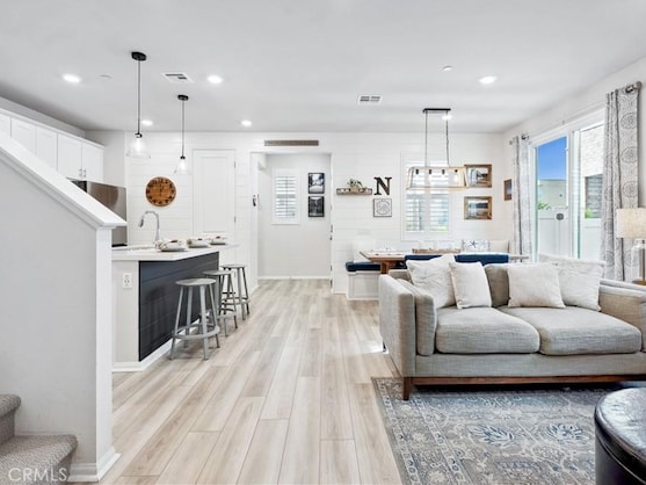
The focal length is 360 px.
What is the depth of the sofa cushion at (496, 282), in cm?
320.1
